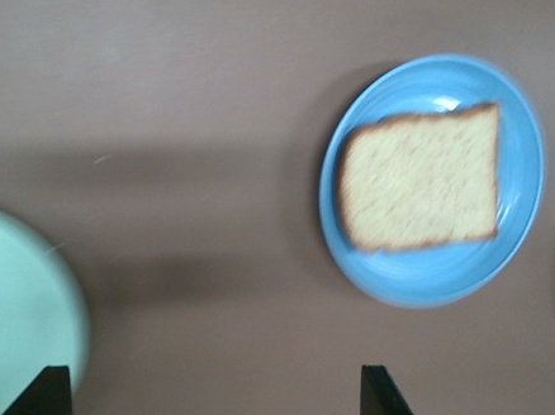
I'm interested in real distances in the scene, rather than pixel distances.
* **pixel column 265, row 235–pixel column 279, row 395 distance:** 14.2 cm
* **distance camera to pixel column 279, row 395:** 42.2 cm
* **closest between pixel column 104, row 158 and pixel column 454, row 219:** pixel column 104, row 158
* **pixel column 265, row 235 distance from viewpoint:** 38.7 cm
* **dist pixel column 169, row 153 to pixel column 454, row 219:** 23.2 cm
